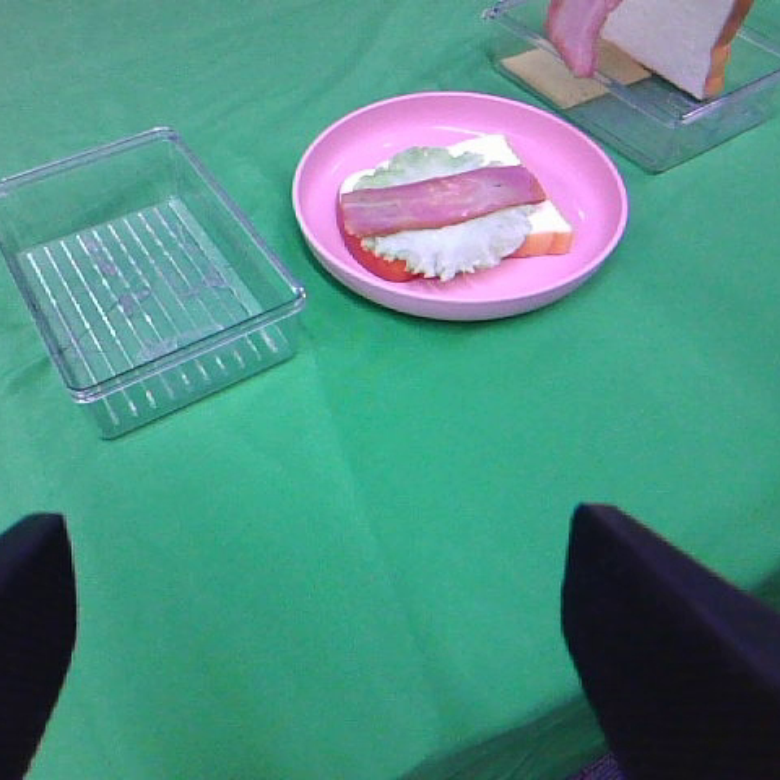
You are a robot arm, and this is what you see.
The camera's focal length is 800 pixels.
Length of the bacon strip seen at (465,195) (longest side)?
127 mm
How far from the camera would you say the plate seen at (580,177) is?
538 mm
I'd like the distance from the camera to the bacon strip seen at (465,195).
505 mm
